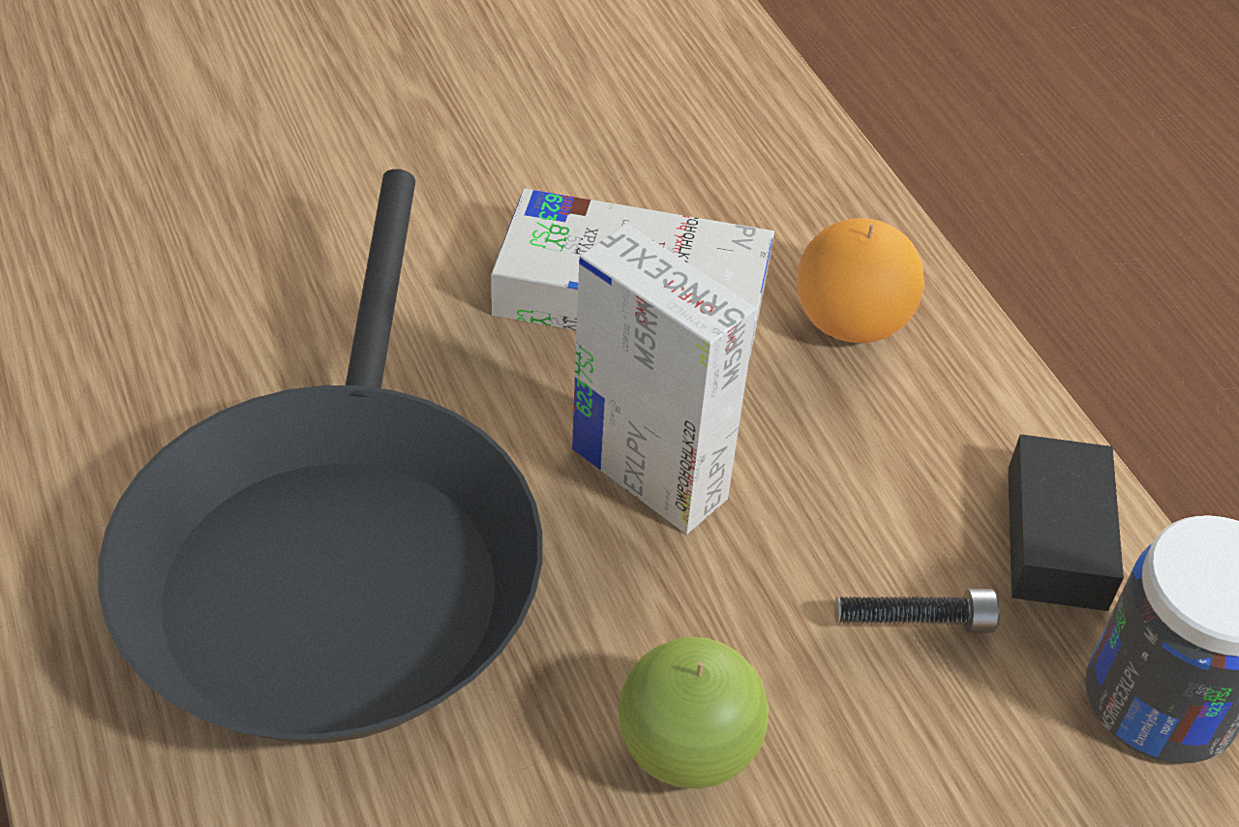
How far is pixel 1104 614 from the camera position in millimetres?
946

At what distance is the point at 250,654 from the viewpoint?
89.7 centimetres

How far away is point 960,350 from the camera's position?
1083 millimetres

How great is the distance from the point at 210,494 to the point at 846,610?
1.227ft

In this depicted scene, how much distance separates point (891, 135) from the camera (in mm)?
2449

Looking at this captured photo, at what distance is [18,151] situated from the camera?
1.172m

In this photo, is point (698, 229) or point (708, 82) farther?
point (708, 82)

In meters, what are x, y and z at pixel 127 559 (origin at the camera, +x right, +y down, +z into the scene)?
(-0.271, 0.080, 0.902)

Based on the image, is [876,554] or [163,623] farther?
[876,554]

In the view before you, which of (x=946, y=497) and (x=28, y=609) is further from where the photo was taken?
(x=946, y=497)

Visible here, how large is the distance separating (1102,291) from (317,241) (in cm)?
141.6

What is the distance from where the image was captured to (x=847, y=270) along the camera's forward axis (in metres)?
1.029

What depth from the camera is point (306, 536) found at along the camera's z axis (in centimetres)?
95.1

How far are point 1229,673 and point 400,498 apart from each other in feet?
1.535

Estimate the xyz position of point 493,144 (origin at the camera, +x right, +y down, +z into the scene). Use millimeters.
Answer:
(-92, -197, 1201)

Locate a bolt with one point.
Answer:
(923, 610)

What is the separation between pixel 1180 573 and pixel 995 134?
1.739 m

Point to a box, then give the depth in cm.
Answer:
(658,375), 89.8 cm

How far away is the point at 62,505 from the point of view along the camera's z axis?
964mm
